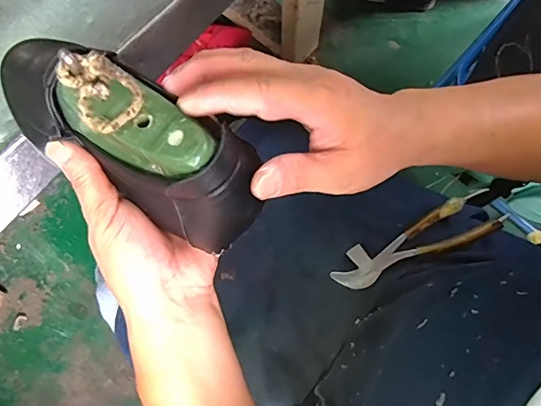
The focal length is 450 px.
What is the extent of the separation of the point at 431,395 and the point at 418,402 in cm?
1.2

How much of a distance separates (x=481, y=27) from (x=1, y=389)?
1444 mm

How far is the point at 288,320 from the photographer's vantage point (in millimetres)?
512

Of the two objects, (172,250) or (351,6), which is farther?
(351,6)

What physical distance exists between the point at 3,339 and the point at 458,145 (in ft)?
3.554

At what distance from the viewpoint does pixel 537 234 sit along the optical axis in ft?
2.665

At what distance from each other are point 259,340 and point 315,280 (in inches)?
3.56

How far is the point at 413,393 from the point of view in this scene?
32.8 cm

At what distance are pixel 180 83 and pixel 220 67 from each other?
0.98 inches

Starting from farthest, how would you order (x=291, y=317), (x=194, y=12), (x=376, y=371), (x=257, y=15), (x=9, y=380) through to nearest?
1. (x=257, y=15)
2. (x=9, y=380)
3. (x=291, y=317)
4. (x=194, y=12)
5. (x=376, y=371)

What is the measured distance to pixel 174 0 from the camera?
43.2 cm

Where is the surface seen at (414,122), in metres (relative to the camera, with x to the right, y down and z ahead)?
(0.090, -0.050, 0.283)

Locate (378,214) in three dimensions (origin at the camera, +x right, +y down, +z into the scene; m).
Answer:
(0.122, 0.013, 0.512)

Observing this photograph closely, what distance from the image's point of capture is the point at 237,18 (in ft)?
3.744

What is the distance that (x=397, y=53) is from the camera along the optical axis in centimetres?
118.8

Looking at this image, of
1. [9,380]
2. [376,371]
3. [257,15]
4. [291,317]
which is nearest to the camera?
[376,371]

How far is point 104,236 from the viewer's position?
273mm

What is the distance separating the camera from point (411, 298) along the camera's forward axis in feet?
1.437

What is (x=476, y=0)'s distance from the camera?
1153mm

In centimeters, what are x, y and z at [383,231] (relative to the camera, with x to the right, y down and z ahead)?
(12.5, 3.2, 50.0)

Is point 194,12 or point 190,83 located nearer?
point 190,83

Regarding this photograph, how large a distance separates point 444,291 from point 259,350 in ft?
0.661

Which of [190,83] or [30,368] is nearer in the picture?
[190,83]
